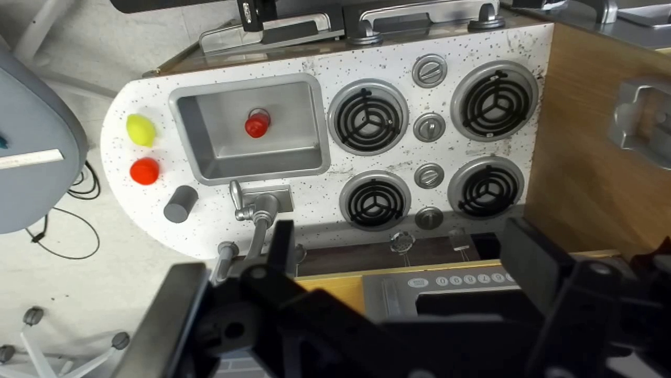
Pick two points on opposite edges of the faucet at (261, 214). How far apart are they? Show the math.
True size ≈ 7.5 cm
Edges: (238, 220), (278, 211)
Size in pixels = sqrt((278 - 238)^2 + (220 - 211)^2) = 41 px
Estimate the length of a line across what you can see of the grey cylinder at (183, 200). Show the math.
True size ≈ 7.3 cm
Edges: (170, 221), (192, 187)
Size in pixels = sqrt((192 - 170)^2 + (221 - 187)^2) = 40 px
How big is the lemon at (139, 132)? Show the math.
True size ≈ 4.6 cm
Edges: (137, 144), (144, 116)
Size in pixels = sqrt((144 - 137)^2 + (144 - 116)^2) = 29 px
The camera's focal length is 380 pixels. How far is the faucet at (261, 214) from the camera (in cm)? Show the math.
Depth = focal length * true size / size in pixels = 380 * 7.5 / 41 = 69.5 cm
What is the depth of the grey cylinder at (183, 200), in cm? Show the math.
Depth = focal length * true size / size in pixels = 380 * 7.3 / 40 = 69.3 cm
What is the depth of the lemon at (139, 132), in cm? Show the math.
Depth = focal length * true size / size in pixels = 380 * 4.6 / 29 = 60.3 cm
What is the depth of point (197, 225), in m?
0.747
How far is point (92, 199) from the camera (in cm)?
140.8
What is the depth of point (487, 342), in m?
0.088
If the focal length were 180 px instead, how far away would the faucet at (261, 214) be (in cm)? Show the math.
Depth = focal length * true size / size in pixels = 180 * 7.5 / 41 = 32.9 cm
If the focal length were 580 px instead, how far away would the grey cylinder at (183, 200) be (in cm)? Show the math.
Depth = focal length * true size / size in pixels = 580 * 7.3 / 40 = 105.8 cm
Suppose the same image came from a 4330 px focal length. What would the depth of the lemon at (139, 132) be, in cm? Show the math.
Depth = focal length * true size / size in pixels = 4330 * 4.6 / 29 = 686.8 cm
